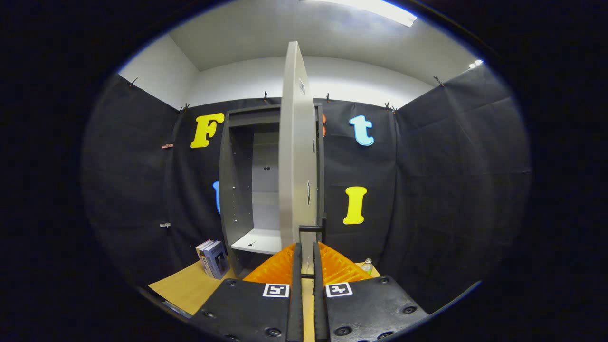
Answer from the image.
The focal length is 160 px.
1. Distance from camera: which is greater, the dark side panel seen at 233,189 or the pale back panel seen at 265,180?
The pale back panel
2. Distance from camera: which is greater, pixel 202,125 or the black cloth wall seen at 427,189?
Pixel 202,125
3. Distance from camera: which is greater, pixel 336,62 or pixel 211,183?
Pixel 336,62
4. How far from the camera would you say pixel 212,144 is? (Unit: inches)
Around 37.4 inches
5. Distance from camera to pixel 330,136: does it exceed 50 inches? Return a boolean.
False
